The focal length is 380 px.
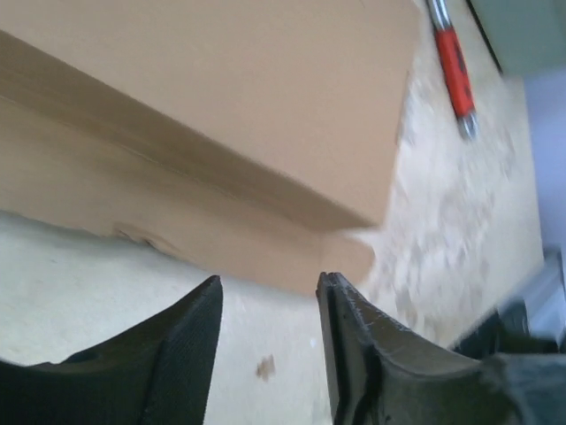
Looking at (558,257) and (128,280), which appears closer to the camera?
(128,280)

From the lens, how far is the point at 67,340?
19.5cm

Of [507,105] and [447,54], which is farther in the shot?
[507,105]

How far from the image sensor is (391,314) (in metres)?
0.360

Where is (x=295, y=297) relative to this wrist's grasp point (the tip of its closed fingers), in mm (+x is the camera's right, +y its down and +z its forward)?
(12, 39, 141)

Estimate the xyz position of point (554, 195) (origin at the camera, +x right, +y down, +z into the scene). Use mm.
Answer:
(475, -30, 642)

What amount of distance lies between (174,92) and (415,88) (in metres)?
0.308

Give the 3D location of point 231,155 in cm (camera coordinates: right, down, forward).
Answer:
(-2.6, -2.8, 19.1)

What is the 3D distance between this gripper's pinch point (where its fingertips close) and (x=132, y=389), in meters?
0.087

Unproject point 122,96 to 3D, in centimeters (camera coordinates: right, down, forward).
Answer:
(-6.5, -4.7, 15.7)

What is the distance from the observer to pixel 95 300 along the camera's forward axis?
204 mm

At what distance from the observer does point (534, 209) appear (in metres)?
0.604

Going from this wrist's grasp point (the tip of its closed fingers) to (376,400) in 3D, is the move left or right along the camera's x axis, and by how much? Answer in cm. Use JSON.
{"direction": "right", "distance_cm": 1.9}

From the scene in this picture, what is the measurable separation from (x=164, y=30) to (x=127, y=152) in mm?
67

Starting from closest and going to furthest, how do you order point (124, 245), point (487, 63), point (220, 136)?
point (220, 136) < point (124, 245) < point (487, 63)

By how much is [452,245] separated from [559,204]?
0.353 metres

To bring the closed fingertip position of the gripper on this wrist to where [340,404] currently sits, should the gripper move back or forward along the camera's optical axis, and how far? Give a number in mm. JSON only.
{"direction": "back", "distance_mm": 46}

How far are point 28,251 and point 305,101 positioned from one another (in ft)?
0.530

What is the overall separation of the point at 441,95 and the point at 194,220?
342 millimetres

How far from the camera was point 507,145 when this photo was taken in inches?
21.44

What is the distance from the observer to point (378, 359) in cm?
7.4

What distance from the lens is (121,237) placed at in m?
0.199

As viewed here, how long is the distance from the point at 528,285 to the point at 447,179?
28.1 cm

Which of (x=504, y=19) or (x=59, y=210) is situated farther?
(x=504, y=19)

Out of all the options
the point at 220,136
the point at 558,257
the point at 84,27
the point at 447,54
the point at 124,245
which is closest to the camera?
the point at 84,27

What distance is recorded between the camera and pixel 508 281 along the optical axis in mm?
534

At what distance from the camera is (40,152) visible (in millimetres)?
185
